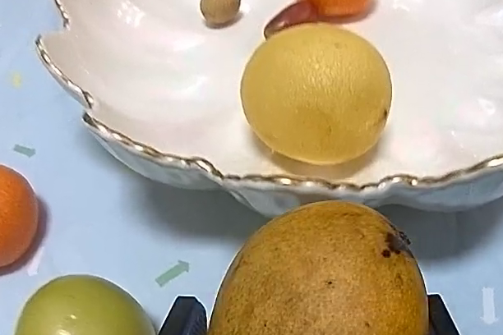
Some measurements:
* **width (the green-yellow fruit seen at 314,89):** 57 millimeters.
* **camera-to-white scalloped bowl distance:** 262 millimeters.
